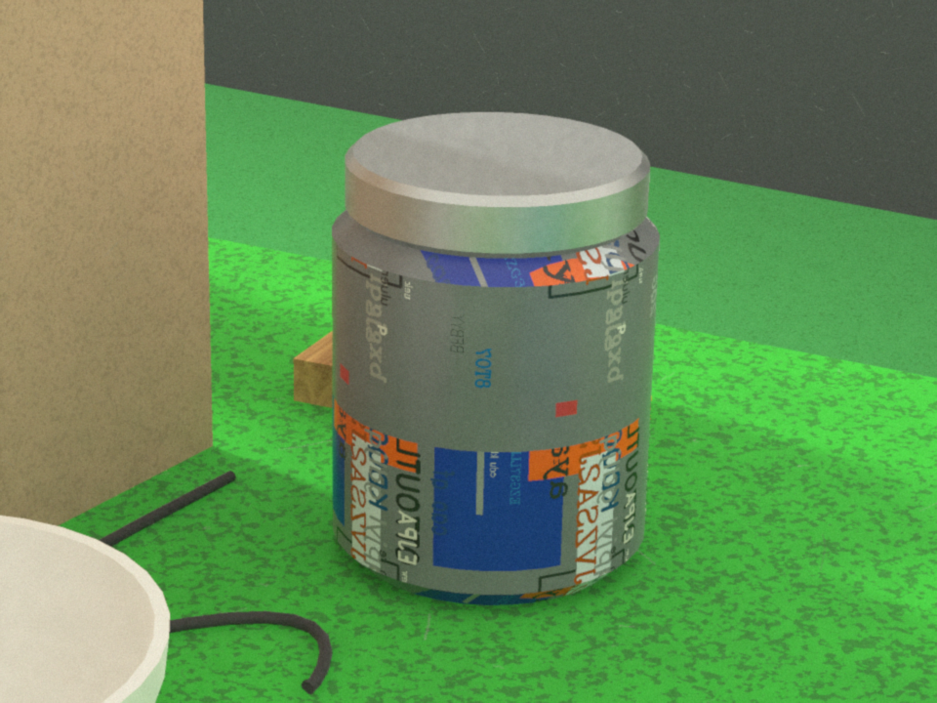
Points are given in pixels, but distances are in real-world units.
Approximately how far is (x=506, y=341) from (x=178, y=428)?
13.6cm

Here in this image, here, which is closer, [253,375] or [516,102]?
[253,375]

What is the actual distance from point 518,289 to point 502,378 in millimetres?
22

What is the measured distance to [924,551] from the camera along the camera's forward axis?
603mm

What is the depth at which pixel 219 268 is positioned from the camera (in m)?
0.793

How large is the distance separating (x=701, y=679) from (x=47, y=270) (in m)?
0.189

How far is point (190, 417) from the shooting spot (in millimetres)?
644

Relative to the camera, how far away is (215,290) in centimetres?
77.2

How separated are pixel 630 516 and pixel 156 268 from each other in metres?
0.142

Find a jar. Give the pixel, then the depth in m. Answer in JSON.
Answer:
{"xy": [492, 354], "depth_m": 0.540}

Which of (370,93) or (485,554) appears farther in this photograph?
(370,93)

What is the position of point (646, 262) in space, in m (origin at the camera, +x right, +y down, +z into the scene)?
(0.042, -0.021, 0.555)

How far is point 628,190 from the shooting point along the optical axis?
0.546m

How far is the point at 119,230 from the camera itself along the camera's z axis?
602 millimetres

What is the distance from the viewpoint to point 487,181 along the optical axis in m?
0.542

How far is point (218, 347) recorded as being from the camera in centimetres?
72.5

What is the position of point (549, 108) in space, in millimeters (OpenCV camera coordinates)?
(139, -414, 4021)

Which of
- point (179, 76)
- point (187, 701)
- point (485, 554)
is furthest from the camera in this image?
point (179, 76)
